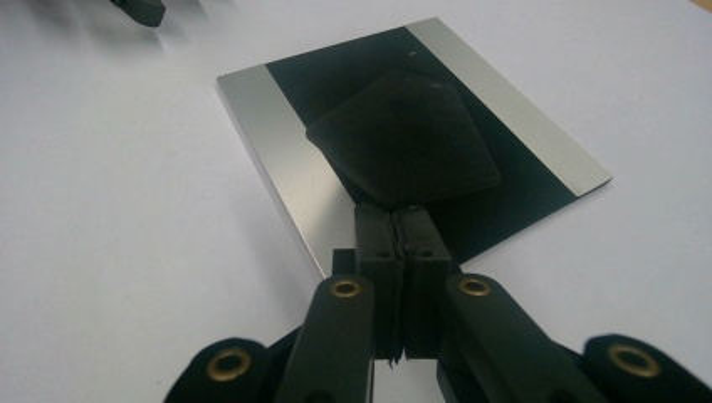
Is point [120, 151] nearer the camera than point [637, 61], or is it the reverse?
Point [120, 151].
Does point [573, 286] lie beyond 30 centimetres of the camera? Write 1 for yes and 0 for no.
0
Is point [643, 272] in front of point [104, 299], as seen from the camera? Write 1 for yes and 0 for no.
0
How far are point [120, 151] and point [543, 19] from each other?
About 30.3 centimetres.
How far is point [637, 61] from point [643, 272]?
About 17.4 centimetres.
Which is at less depth: point [650, 286] or point [543, 19]?
Point [650, 286].
